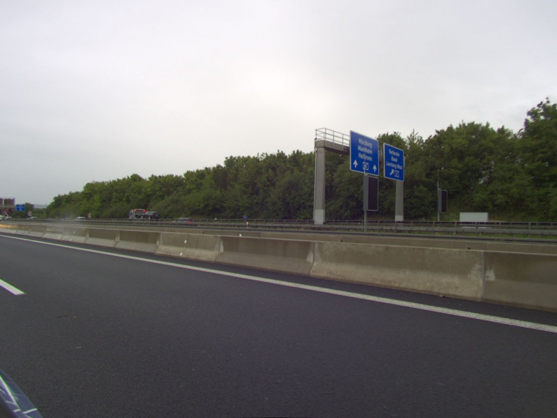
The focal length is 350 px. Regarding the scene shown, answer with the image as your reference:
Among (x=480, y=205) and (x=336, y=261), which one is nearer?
(x=336, y=261)

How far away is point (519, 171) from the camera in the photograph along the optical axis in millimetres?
37856

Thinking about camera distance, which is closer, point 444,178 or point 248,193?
point 444,178

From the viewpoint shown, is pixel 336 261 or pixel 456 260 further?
pixel 336 261

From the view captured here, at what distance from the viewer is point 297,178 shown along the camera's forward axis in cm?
5580

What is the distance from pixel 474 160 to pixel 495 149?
2691 millimetres

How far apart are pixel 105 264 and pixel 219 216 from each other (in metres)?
57.5

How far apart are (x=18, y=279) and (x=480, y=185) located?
1719 inches

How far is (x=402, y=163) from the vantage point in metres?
39.1

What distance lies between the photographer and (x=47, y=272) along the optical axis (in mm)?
9211

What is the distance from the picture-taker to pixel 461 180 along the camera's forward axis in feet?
139

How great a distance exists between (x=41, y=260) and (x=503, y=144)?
4520cm

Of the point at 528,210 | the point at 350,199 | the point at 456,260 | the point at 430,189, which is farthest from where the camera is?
the point at 350,199

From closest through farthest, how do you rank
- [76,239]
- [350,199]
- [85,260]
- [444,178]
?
1. [85,260]
2. [76,239]
3. [444,178]
4. [350,199]

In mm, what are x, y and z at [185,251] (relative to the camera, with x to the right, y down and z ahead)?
(-3076, 1368, 11503)

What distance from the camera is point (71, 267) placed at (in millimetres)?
9869

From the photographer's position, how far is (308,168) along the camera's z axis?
5905 cm

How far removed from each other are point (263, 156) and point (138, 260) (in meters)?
56.5

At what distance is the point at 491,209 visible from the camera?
37916 millimetres

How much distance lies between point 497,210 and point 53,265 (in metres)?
42.0

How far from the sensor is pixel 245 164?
7168 centimetres

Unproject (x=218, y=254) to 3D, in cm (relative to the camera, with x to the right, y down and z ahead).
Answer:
(-179, 132, 1038)

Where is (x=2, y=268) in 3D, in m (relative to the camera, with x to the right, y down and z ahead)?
(-7.93, 1.66, 9.95)
